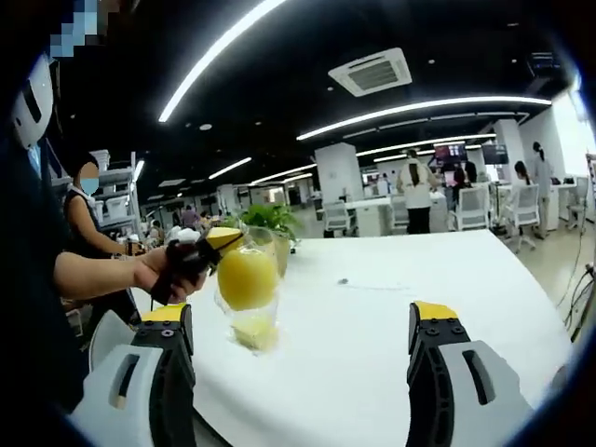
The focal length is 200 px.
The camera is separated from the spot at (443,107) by 319.3cm.
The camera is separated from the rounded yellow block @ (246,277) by 20.7cm.
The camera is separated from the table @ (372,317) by 42.3cm.
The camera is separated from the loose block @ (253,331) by 38.6cm.
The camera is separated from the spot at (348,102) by 309.0cm.
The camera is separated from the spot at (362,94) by 239.8cm.
